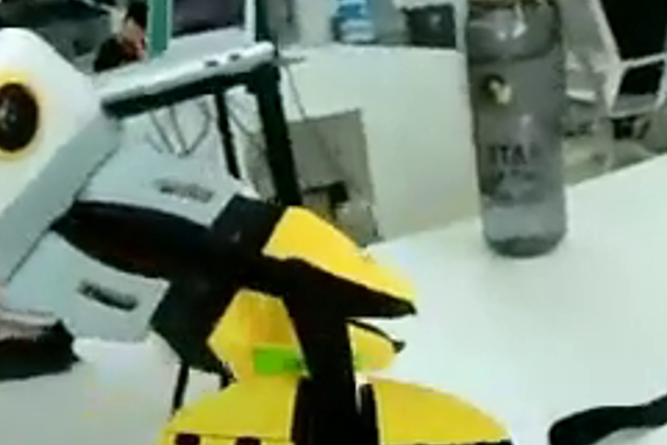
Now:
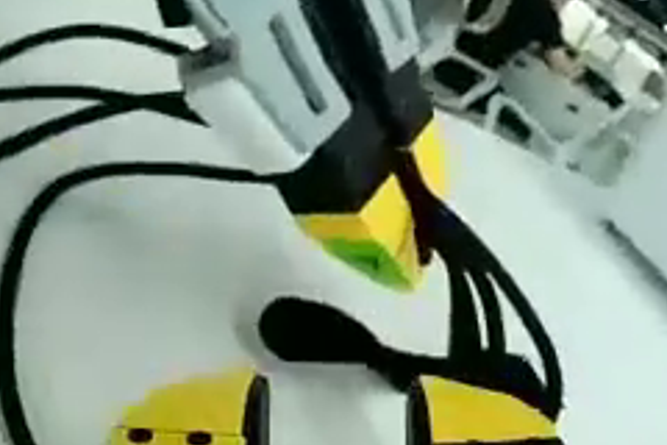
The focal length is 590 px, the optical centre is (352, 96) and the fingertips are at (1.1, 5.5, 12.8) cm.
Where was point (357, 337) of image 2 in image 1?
[606, 418]
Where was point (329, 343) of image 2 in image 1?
[593, 431]
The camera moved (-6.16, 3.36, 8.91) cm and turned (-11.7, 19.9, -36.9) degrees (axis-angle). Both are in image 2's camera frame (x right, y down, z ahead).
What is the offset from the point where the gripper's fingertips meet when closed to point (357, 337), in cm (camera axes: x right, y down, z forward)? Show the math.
Match in image 1: (606, 418)
Lens distortion: large, but it has little effect on this depth
Corrected for the turn = (606, 418) rotated by (11.7, -19.9, 36.9) degrees = (212, 291)
Disparity in x = 212 − 357 = -145 px
Pixels from centre = 212 − 352 = -140 px
Depth = (focal length × move right − pixels from centre × move ahead) / disparity = (590 × (-6.16) − (-140) × 8.91) / (-145) = (-3634.4 − (-1247.4)) / (-145) = -2387 / (-145) = 16.5 cm
Right of the camera ≈ 0.1 cm
Down from the camera ≈ 7.1 cm
From the fingertips = (right, down, depth) − fingertips = (0.1, 7.1, 16.5) − (1.1, 5.5, 12.8) = (-1.0, 1.6, 3.7) cm
Would closing now pinch that exact spot? no
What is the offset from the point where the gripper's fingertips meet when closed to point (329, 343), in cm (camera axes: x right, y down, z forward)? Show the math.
Match in image 1: (593, 431)
Lens distortion: large, but it has little effect on this depth
Corrected for the turn = (593, 431) rotated by (11.7, -19.9, 36.9) degrees = (195, 295)
Disparity in x = 195 − 329 = -134 px
Pixels from centre = 195 − 352 = -157 px
Depth = (focal length × move right − pixels from centre × move ahead) / disparity = (590 × (-6.16) − (-157) × 8.91) / (-134) = (-3634.4 − (-1398.87)) / (-134) = -2235.53 / (-134) = 16.7 cm
Right of the camera ≈ -0.7 cm
Down from the camera ≈ 7.4 cm
From the fingertips = (right, down, depth) − fingertips = (-0.7, 7.4, 16.7) − (1.1, 5.5, 12.8) = (-1.8, 1.9, 3.9) cm
Would closing now pinch that exact spot? no
